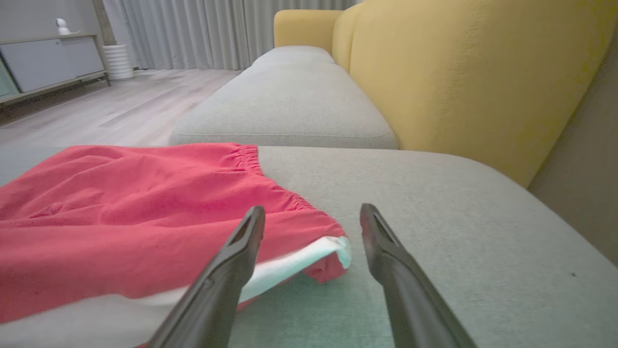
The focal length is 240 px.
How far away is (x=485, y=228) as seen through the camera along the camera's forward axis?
23.5 centimetres

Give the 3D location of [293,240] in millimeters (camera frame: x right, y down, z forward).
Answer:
(-10, 30, 150)

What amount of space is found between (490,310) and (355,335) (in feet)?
0.333

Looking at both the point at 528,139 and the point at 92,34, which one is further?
the point at 92,34

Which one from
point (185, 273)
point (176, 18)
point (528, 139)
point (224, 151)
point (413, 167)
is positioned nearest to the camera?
point (185, 273)

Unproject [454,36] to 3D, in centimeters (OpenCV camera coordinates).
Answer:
(26.3, -28.7, 42.2)

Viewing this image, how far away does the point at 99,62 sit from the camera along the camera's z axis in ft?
7.421

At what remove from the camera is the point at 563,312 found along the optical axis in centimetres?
16.4

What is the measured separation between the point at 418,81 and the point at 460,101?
11.6cm

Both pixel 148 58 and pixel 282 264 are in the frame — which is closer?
pixel 282 264

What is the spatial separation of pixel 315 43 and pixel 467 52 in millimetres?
2363

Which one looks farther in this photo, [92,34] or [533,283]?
[92,34]

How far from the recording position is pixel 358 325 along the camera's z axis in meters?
0.154

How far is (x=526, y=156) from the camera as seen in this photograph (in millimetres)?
508

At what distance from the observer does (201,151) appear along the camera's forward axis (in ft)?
0.913

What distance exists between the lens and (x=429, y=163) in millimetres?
362

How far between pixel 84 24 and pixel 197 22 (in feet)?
3.970

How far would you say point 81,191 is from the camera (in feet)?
0.703

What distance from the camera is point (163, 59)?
3.227 meters

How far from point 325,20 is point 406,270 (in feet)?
9.176

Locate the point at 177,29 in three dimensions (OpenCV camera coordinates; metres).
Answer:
(-1.722, -2.142, 3.039)

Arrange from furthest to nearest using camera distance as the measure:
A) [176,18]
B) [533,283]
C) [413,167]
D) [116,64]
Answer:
[176,18] → [116,64] → [413,167] → [533,283]

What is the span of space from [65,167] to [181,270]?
22.5cm
